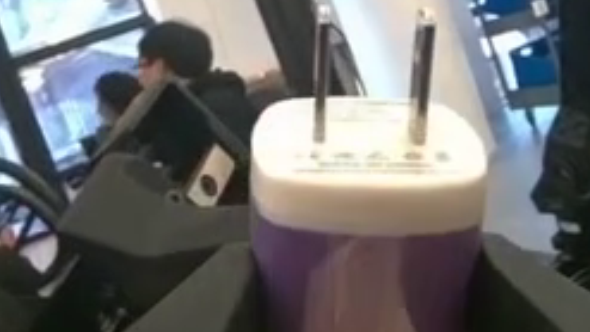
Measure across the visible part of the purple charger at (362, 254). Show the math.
True span: about 2.8 cm
Edge pixels: (253, 244), (474, 266)
Apparent span = sqrt((474 - 253)^2 + (266 - 244)^2) = 222 px
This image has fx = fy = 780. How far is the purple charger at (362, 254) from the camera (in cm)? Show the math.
Depth = focal length * true span / apparent span = 780 * 2.8 / 222 = 9.8 cm
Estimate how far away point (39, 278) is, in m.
0.18
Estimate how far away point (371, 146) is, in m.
0.10
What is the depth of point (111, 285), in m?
0.18
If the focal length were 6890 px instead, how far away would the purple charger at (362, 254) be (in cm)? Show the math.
Depth = focal length * true span / apparent span = 6890 * 2.8 / 222 = 86.9 cm
